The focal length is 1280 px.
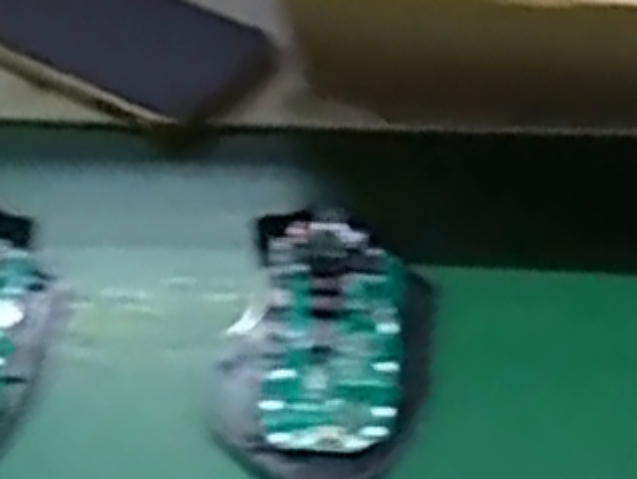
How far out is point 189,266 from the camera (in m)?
0.475

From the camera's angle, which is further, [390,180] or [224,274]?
[390,180]

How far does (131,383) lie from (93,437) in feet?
0.079

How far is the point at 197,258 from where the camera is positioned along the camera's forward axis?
477mm

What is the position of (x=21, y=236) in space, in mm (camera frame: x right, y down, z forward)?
(-111, -1, 487)

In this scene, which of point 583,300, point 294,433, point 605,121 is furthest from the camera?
point 605,121

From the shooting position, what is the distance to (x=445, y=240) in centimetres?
53.7

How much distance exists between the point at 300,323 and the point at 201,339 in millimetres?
37

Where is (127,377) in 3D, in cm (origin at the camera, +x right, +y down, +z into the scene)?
(-6.6, 4.8, 44.7)

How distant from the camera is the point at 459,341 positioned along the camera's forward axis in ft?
1.475

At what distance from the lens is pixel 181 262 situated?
47.6 centimetres

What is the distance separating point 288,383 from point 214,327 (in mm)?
42

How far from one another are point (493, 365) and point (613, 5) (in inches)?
5.42

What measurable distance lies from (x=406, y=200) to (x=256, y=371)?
0.131 meters

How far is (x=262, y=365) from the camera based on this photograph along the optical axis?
0.436 meters

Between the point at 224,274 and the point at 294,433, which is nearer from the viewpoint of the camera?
the point at 294,433

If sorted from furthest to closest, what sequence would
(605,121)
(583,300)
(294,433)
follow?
1. (605,121)
2. (583,300)
3. (294,433)

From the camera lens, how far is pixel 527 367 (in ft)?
1.476

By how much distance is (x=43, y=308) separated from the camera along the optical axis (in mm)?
457

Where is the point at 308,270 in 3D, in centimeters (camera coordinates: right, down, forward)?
(-0.3, 1.1, 46.0)

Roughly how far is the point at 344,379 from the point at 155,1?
22.7cm

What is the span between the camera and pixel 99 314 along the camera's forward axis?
1.508ft

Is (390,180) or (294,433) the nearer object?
(294,433)
